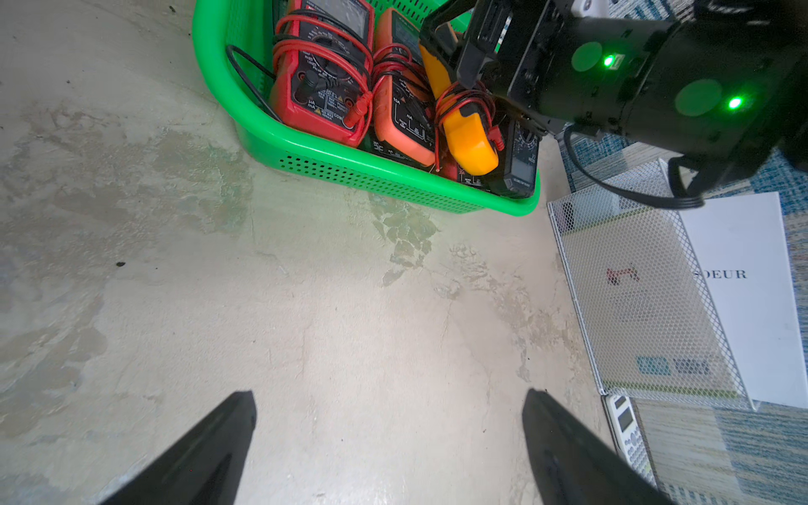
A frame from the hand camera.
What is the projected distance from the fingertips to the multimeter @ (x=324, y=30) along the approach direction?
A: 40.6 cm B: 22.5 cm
B: 22.5 cm
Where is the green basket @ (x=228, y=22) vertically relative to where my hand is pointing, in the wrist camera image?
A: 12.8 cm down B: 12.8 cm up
B: 12.8 cm up
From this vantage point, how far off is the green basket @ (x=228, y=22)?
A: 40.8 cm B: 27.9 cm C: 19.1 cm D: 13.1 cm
C: 19.1 cm
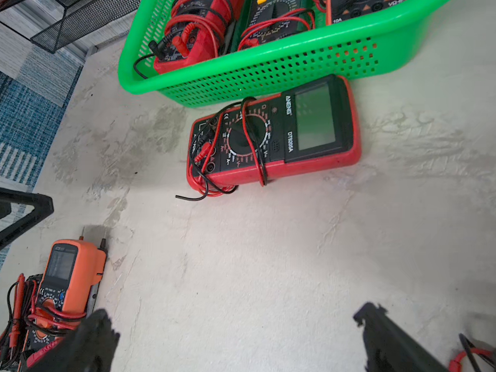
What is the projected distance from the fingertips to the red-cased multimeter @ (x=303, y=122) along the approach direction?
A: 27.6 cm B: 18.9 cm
B: 18.9 cm
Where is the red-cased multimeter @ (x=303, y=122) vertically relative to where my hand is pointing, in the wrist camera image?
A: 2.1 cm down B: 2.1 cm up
B: 2.1 cm up
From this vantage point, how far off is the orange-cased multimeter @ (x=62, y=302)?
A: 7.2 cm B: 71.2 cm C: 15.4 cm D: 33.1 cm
D: 33.1 cm
